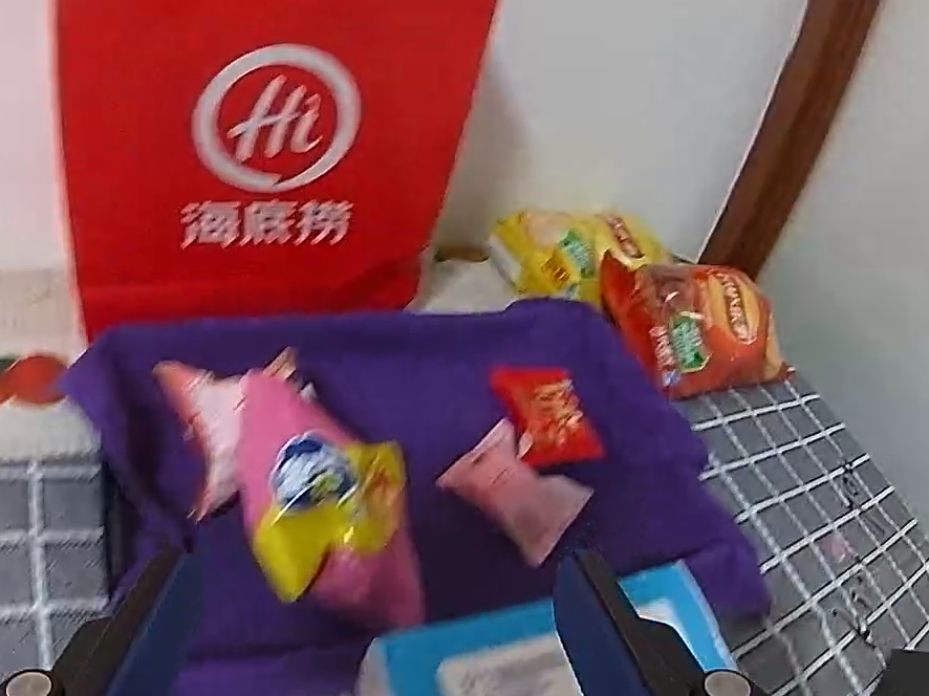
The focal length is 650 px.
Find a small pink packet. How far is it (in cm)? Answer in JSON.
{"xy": [510, 494], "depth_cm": 33.8}
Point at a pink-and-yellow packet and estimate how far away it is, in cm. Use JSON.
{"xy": [326, 494], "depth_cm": 26.3}
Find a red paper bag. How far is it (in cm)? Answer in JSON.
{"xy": [274, 116], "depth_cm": 30.5}
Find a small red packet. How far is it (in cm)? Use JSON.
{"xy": [546, 415], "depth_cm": 38.7}
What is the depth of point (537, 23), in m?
0.44
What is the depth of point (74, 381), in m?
0.32
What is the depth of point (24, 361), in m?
0.37
